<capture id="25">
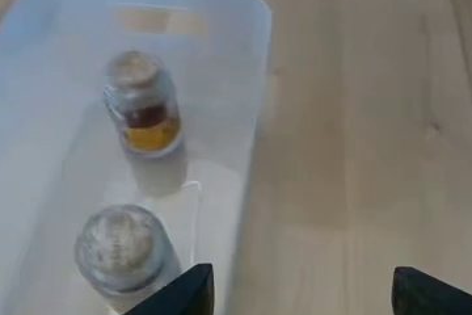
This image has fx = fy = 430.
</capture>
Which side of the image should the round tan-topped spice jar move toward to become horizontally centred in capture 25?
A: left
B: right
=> B
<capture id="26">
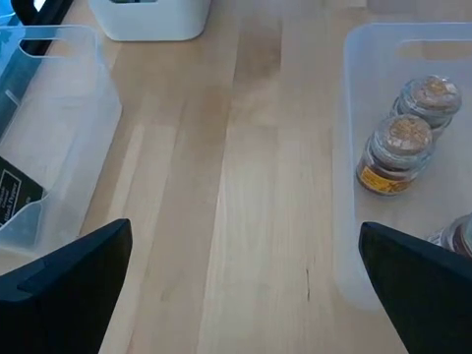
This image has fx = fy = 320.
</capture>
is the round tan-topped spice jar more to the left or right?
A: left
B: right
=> B
